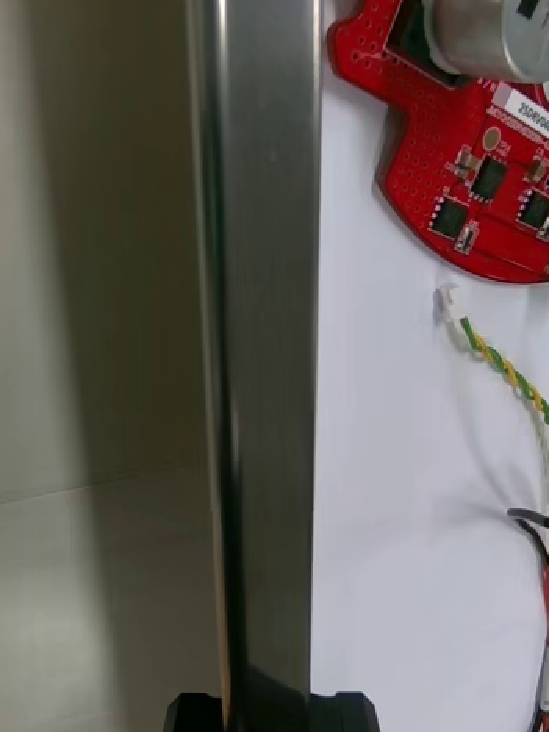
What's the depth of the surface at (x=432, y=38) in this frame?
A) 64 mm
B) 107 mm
B
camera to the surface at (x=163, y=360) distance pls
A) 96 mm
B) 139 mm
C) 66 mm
A
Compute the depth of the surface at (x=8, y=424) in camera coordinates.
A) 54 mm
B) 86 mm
B
